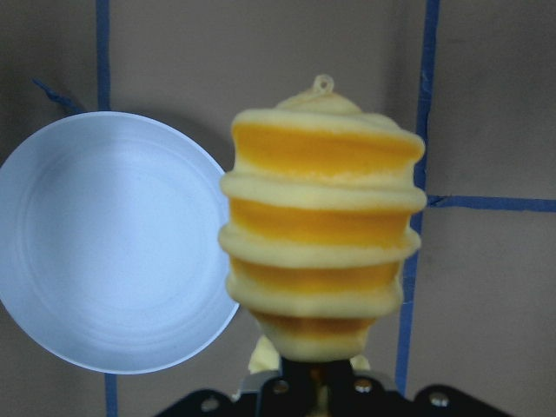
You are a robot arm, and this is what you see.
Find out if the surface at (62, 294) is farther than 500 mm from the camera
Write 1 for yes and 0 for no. 0
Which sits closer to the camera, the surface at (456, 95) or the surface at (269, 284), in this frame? surface at (269, 284)
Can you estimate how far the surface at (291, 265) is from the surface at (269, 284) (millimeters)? 11
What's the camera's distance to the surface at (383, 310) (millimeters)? 134
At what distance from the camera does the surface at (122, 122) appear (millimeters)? 288
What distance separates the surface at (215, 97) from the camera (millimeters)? 308
